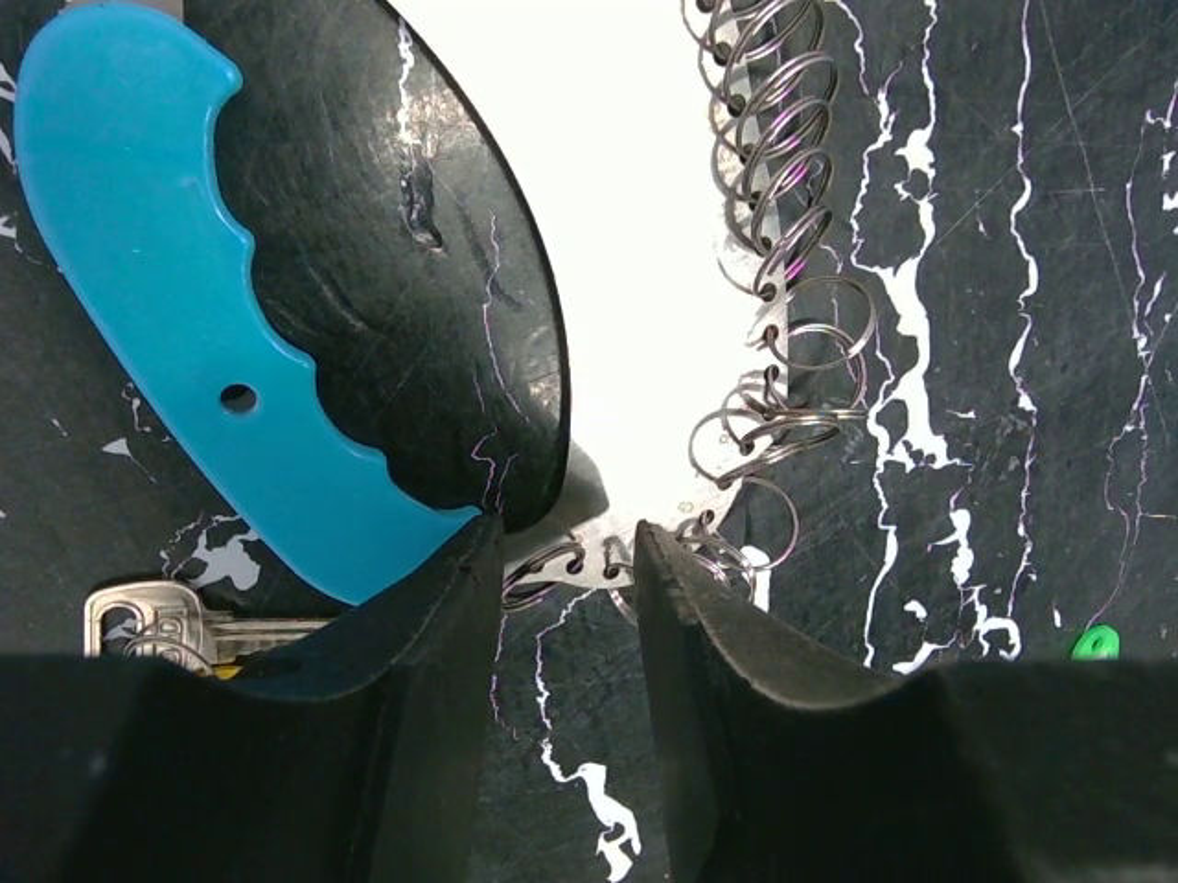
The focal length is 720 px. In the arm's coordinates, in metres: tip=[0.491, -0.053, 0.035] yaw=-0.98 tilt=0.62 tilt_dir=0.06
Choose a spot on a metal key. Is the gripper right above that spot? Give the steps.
Metal key: at (166, 624)
Where the gripper would land: (549, 512)
Gap right in the picture ≈ -0.077 m
Gap up in the picture ≈ -0.012 m
Picture right, in the arm's axes = (cos(yaw), sin(yaw)) = (cos(-0.98), sin(-0.98)) = (0.557, -0.830)
Picture up, in the arm's axes = (-sin(yaw), cos(yaw)) = (0.830, 0.557)
Move = gap right · picture right + gap up · picture up = -0.077 · (0.557, -0.830) + (-0.012) · (0.830, 0.557) = (-0.053, 0.057) m
Target = tip + move = (0.491, -0.053) + (-0.053, 0.057) = (0.438, 0.004) m
Length of the move = √((-0.053)² + 0.057²) = 0.078 m
Lined up (within 0.02 m)? 0.078 ≥ 0.02, so no
